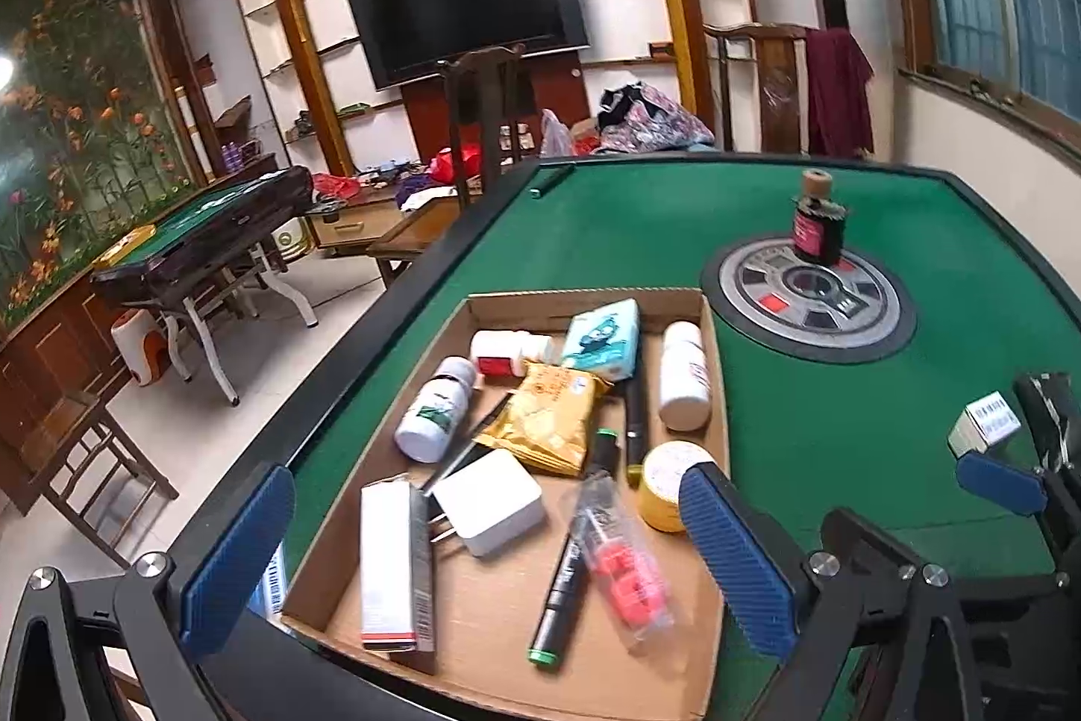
**Which is nearer to us in this shot, the yellow snack bag or the shallow cardboard tray?**
When the yellow snack bag and the shallow cardboard tray are compared by distance to the camera, the closer is the shallow cardboard tray.

**In this picture, how far from the camera is the white charger?**
The camera sees the white charger at a depth of 23.2 cm.

**I need the width of the white charger.**
For the white charger, the width is 5.0 cm.

